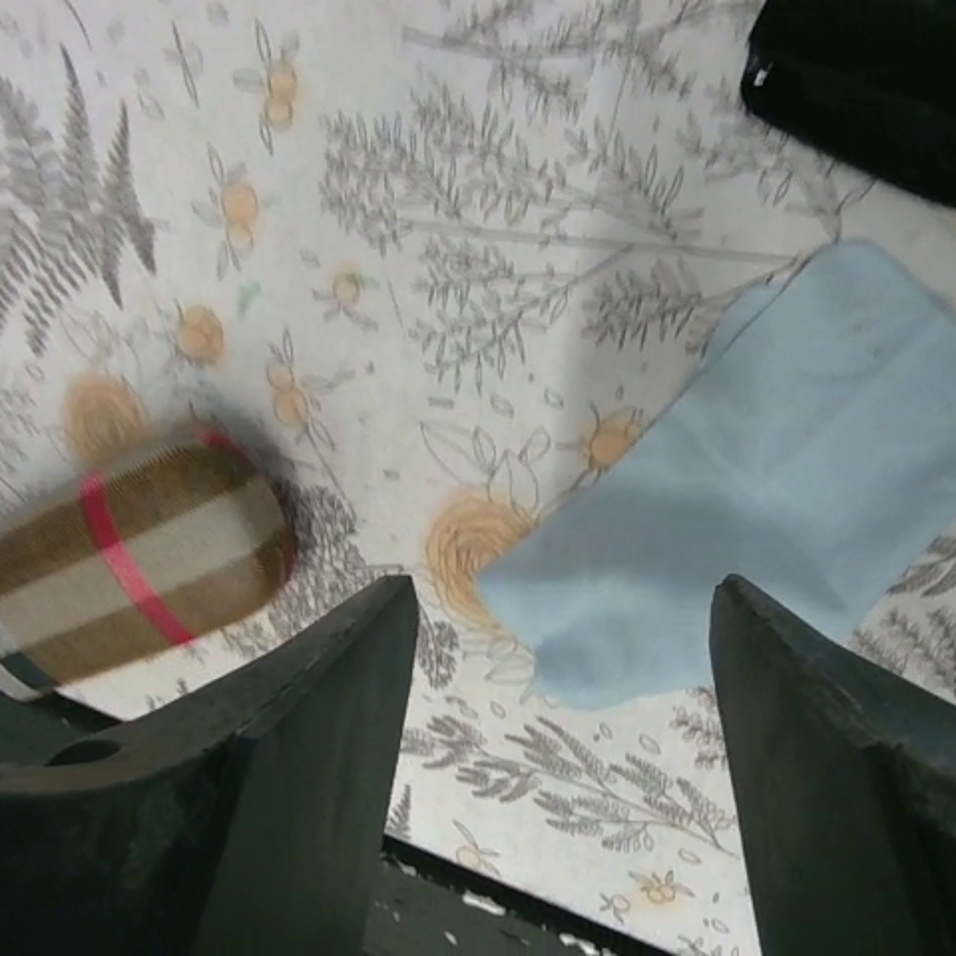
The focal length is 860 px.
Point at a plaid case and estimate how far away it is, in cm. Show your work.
Position in the image: (148, 556)
Endpoints: (75, 487), (147, 653)
Span in the image = sqrt((147 - 75)**2 + (653 - 487)**2) = 181 px
True span ~ 5.6 cm
Distance = focal length * true span / span in the image = 860 * 5.6 / 181 = 26.6 cm
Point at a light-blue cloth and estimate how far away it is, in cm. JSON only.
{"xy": [845, 423], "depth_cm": 20.4}
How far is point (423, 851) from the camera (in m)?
0.29
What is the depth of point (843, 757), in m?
0.08
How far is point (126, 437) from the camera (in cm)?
29.1
